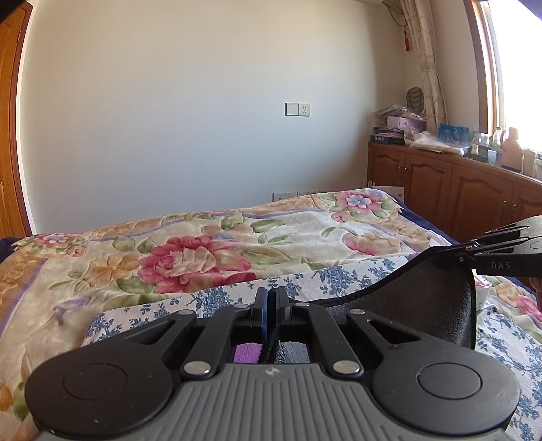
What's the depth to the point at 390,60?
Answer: The point at 390,60 sits about 152 cm away.
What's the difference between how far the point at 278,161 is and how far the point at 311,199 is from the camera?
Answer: My estimate is 68 cm.
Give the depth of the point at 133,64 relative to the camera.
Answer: The depth is 107 cm.
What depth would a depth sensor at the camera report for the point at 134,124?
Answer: Approximately 123 cm.
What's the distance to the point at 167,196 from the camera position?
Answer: Close to 146 cm.
